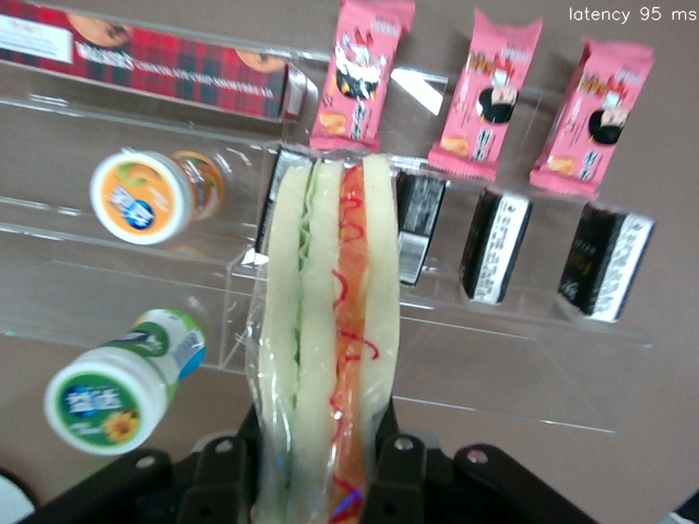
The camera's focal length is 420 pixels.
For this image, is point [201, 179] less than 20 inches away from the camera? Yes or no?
Yes

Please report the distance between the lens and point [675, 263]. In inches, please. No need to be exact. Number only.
17

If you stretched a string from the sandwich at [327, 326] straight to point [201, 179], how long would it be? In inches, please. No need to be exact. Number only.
8

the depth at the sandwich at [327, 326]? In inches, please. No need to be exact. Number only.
5

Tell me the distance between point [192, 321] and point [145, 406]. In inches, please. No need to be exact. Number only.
3

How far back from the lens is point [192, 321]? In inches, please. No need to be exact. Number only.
11

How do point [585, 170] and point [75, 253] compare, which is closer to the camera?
point [585, 170]

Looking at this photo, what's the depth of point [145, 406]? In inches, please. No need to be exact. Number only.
8

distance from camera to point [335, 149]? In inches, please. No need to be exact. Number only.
14

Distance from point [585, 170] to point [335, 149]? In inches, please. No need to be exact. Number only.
8

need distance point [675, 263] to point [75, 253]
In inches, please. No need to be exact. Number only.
24

